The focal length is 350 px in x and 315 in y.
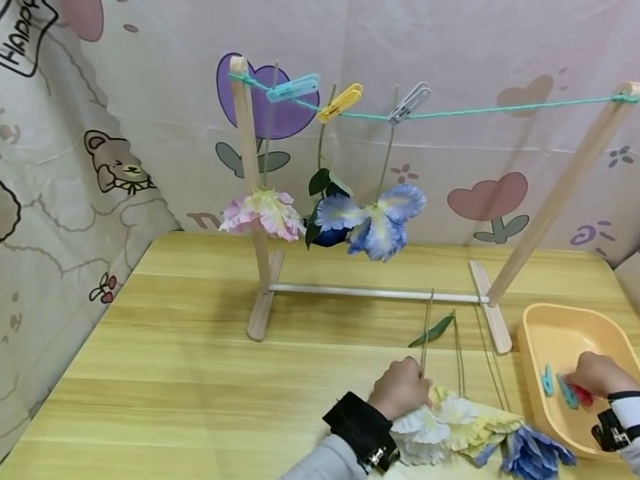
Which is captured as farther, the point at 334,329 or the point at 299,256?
the point at 299,256

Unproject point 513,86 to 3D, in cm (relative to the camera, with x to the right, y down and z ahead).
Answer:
(27.2, -23.8, 46.6)

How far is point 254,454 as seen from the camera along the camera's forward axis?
484 millimetres

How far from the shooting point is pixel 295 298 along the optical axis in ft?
2.236

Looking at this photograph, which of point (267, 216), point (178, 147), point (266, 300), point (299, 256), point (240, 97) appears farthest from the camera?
point (299, 256)

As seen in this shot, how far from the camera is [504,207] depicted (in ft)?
2.166

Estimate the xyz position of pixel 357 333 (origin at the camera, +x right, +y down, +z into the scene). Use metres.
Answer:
(0.065, 0.179, 0.615)

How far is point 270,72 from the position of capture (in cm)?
48.2

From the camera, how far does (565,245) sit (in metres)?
0.750

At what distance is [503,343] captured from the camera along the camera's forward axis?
59.0 cm

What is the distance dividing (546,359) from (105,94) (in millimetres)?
822

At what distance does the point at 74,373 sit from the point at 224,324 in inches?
8.58

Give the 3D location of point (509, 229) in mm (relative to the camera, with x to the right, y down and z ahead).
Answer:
(403, -25, 721)

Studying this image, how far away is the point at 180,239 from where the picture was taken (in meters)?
0.803

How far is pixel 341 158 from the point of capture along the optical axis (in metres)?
0.591

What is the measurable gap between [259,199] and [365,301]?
0.320 meters

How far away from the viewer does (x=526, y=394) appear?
0.530 meters

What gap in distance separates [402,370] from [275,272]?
0.328 metres

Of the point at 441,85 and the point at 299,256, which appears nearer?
the point at 441,85

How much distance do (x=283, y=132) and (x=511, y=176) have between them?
1.339 feet

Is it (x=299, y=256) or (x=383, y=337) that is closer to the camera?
(x=383, y=337)

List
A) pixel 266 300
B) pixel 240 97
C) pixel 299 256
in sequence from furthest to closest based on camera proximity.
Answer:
1. pixel 299 256
2. pixel 266 300
3. pixel 240 97

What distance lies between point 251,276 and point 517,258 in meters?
0.491
